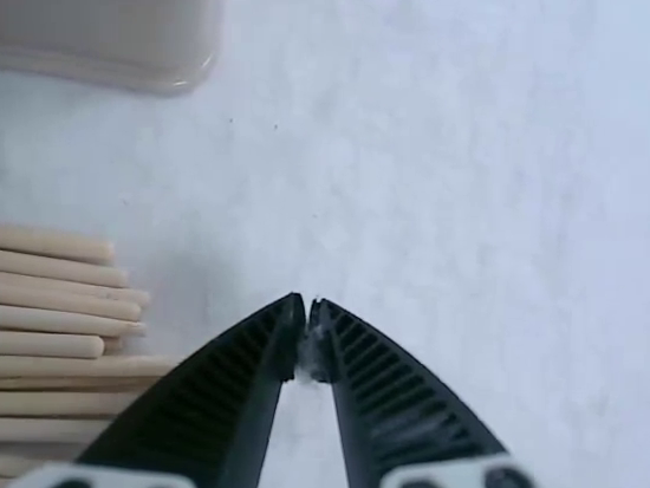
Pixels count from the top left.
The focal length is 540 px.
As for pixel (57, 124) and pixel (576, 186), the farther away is pixel (576, 186).
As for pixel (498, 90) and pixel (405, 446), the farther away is pixel (498, 90).
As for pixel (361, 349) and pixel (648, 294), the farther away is pixel (648, 294).
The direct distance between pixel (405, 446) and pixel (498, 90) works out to 19.1 centimetres.
